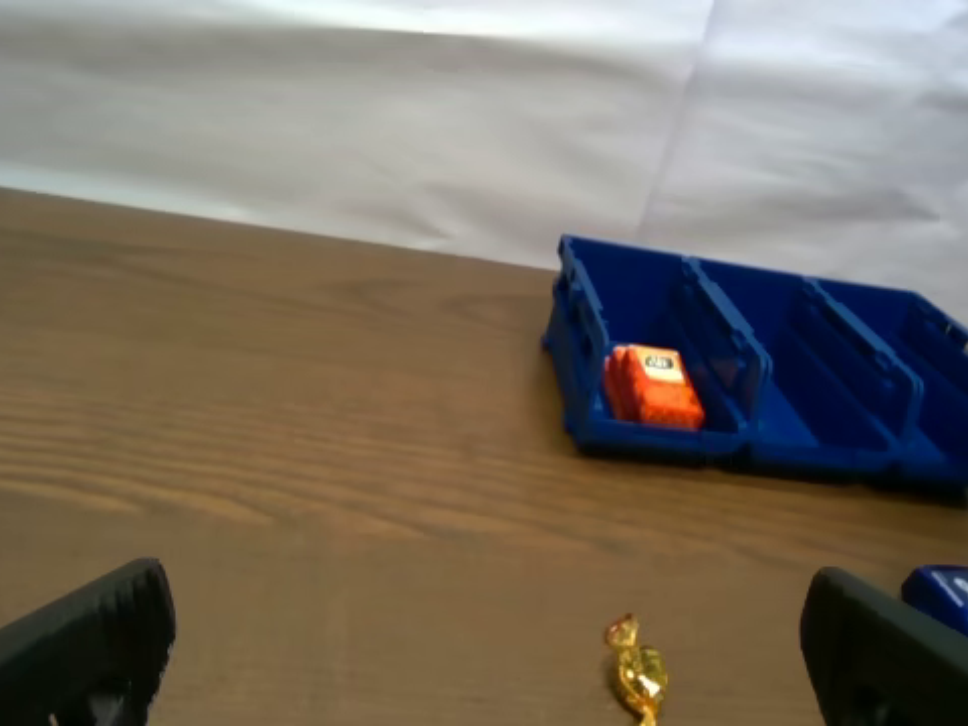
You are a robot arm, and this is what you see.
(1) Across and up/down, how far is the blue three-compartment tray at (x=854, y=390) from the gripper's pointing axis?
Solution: right by 0.230m, down by 0.132m
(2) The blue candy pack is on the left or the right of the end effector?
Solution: right
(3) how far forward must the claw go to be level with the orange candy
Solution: approximately 0.275m
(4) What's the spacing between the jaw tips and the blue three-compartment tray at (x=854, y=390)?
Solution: approximately 0.416m
